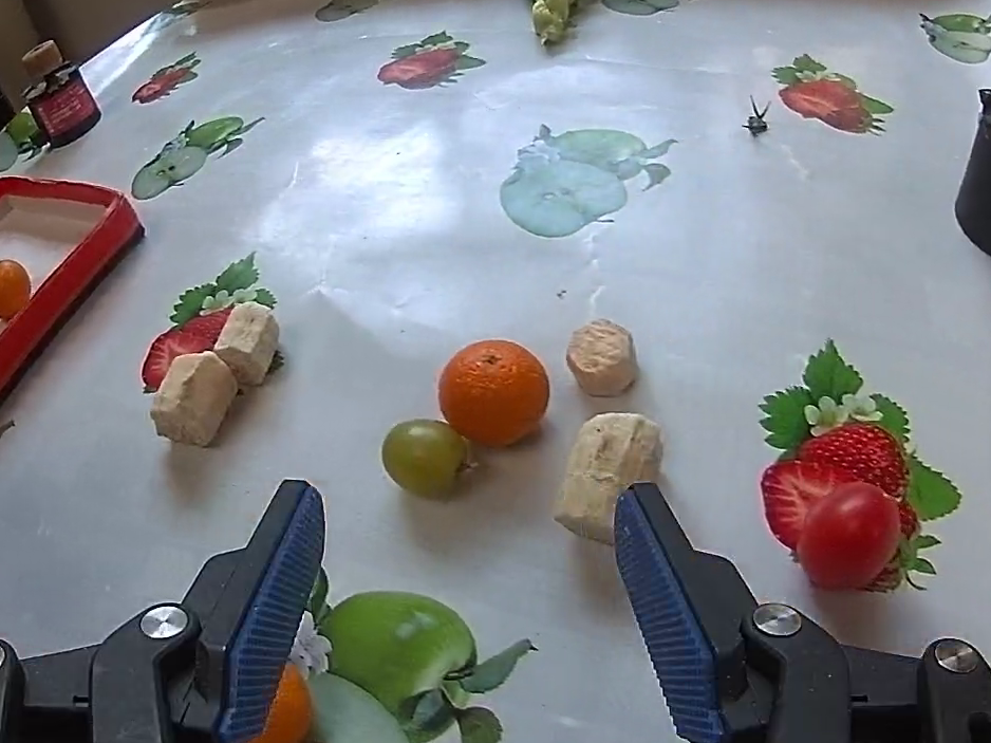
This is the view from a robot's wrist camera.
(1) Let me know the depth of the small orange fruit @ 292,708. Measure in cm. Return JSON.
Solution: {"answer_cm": 15}
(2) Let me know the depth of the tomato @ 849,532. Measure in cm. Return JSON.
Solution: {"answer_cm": 15}
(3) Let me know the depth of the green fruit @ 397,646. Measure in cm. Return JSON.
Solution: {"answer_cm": 18}
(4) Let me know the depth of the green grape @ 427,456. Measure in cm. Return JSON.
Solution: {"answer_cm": 20}
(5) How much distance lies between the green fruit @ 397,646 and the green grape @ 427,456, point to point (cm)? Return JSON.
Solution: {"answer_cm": 6}
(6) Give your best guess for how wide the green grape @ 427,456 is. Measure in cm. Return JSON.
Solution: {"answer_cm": 3}
